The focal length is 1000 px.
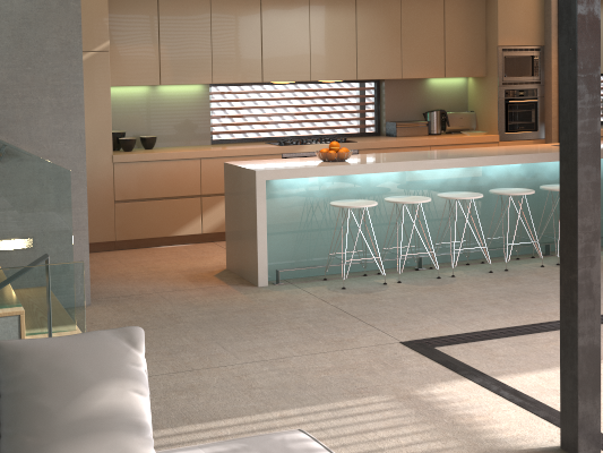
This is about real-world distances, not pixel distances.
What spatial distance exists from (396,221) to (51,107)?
2802 millimetres

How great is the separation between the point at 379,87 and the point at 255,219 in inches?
150

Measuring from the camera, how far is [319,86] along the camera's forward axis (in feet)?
35.3

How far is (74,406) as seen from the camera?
3078 mm

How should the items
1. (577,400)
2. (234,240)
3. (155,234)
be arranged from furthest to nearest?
1. (155,234)
2. (234,240)
3. (577,400)

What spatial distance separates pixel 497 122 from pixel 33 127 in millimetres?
5564

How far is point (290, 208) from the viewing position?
796 centimetres

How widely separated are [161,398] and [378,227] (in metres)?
3.43

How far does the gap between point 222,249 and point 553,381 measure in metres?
4.46

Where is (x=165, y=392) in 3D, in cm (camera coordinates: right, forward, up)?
(-71, 534, -86)

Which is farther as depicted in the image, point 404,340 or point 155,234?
point 155,234

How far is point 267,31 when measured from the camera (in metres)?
9.87

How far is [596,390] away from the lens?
4374mm

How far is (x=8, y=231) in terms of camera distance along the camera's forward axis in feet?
18.7

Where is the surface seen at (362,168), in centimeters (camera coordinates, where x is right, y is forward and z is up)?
(49, 797, 47)

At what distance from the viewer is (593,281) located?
169 inches

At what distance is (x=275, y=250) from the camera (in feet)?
26.1

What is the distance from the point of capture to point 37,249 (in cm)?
578

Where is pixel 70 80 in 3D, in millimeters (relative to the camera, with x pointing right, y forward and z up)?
(-1635, 7005, 1028)

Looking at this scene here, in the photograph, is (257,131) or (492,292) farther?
(257,131)

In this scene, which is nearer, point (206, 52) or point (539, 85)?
point (206, 52)

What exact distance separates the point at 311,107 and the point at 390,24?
1.23m

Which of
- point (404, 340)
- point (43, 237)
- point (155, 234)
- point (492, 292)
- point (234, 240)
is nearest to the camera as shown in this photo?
point (43, 237)
